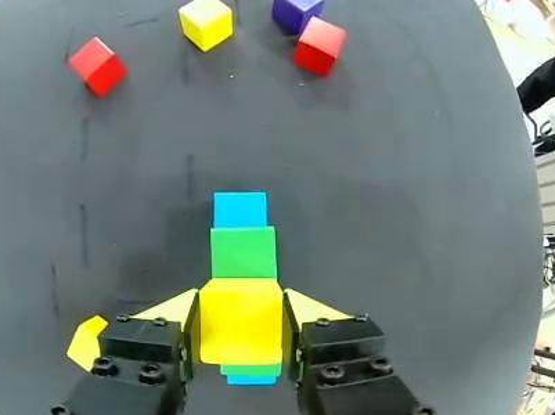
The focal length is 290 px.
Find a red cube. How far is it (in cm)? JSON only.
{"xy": [96, 62], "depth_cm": 18.5}
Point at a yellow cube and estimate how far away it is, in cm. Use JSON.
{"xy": [206, 18], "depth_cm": 19.1}
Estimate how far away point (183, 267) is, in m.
0.189
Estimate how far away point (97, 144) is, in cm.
20.5
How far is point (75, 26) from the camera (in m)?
0.228
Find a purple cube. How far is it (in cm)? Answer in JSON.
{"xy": [296, 3], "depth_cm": 19.5}
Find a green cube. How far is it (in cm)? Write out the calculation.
Location: (244, 252)
Edge pixels: (212, 253), (276, 253)
Span in pixels = 276 − 212 = 64 px
Actual span ≈ 3.0 cm
Depth = focal length × actual span ÷ span in pixels = 290 × 3.0 ÷ 64 = 13.6 cm
